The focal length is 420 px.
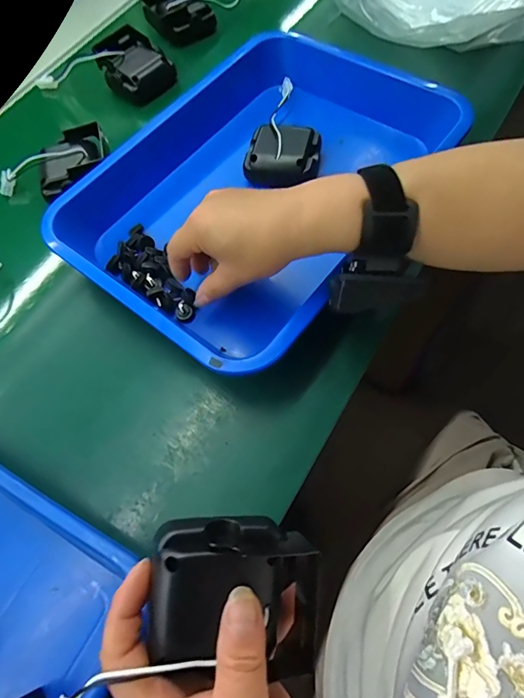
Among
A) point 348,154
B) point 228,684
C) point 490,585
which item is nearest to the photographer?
point 228,684

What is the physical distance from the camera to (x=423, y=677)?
0.22m

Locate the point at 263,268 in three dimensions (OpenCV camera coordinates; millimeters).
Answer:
(1, -58, 300)

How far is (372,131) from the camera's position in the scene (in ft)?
1.51

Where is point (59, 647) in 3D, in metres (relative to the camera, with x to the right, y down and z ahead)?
(-0.133, 0.196, 0.274)

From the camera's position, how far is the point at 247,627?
7.35 inches

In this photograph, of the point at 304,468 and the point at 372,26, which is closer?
the point at 304,468

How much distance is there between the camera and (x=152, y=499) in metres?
0.31

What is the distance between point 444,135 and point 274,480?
374 millimetres

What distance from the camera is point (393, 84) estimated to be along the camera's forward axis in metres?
0.44

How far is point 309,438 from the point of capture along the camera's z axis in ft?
1.05

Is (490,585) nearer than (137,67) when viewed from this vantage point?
Yes

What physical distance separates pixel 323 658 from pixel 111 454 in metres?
0.27

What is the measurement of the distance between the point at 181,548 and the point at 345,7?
2.131ft

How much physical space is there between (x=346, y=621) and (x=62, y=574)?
245 millimetres

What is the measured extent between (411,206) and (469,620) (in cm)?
23.2

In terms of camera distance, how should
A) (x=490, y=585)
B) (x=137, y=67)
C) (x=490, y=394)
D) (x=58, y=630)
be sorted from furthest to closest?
(x=490, y=394)
(x=137, y=67)
(x=58, y=630)
(x=490, y=585)

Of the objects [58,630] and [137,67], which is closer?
[58,630]

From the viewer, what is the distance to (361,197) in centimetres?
26.7

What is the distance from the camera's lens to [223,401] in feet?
1.11

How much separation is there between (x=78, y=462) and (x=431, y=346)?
28.49 inches

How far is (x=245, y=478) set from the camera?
311 millimetres

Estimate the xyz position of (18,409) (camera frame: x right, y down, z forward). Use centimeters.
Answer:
(-20.7, 5.1, 35.6)
